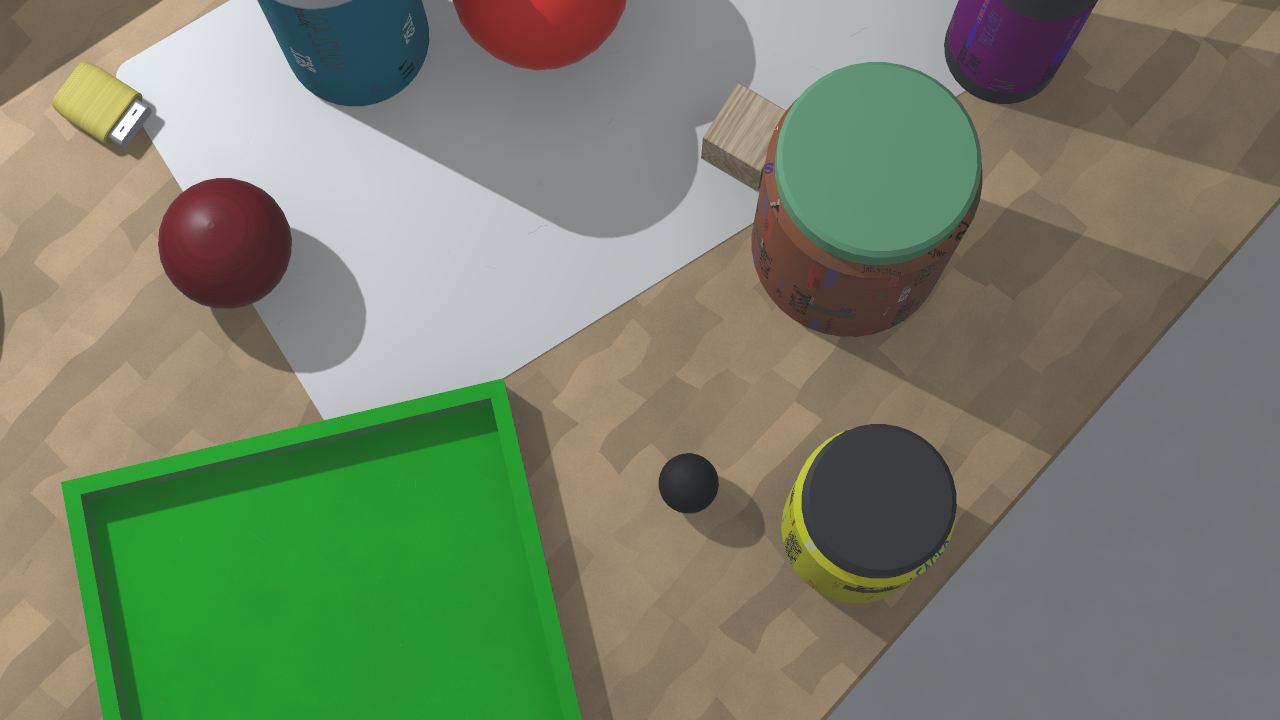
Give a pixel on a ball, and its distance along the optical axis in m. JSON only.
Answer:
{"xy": [224, 243], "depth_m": 0.813}

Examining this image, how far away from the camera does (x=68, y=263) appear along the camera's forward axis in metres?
0.869

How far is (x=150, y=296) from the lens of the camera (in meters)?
0.866

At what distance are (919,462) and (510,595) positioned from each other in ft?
0.634

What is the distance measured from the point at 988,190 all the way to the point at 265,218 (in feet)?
1.052

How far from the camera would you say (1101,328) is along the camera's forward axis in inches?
33.92

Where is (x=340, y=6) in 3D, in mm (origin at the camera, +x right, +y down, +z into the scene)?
(-119, -140, 771)

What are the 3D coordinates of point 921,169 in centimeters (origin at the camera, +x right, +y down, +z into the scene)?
(10.8, -7.3, 74.4)

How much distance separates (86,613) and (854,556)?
1.069 ft

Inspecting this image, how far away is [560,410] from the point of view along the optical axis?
2.803 feet

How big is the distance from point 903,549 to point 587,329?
7.54 inches

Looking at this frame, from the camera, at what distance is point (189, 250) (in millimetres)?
815

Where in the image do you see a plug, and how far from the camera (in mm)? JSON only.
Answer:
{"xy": [101, 105], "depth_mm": 871}

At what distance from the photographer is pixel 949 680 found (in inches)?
68.70

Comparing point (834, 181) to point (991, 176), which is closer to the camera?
point (834, 181)

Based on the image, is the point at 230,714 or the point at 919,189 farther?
the point at 230,714

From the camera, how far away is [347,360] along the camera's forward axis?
0.859 m

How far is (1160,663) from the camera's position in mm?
1748
